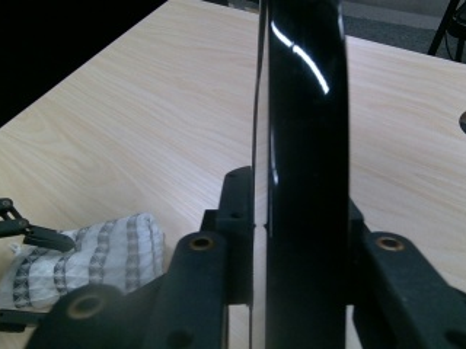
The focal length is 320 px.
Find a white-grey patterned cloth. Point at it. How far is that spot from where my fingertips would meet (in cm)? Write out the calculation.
Where the fingertips would meet: pixel (273, 192), depth ≈ 11.2 cm
White-grey patterned cloth: pixel (114, 258), depth ≈ 27.6 cm
Ahead = object depth - fingertip depth = 27.6 - 11.2 = 16.4 cm
Right of the fingertips ≈ -12.6 cm
Down from the fingertips ≈ 6.7 cm
Straight-line distance = √(ahead² + right² + down²) = √(16.4² + (-12.6)² + 6.7²) = 21.7 cm
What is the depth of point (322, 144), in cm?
6.5
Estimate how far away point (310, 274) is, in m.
0.067
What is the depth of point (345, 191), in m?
0.066
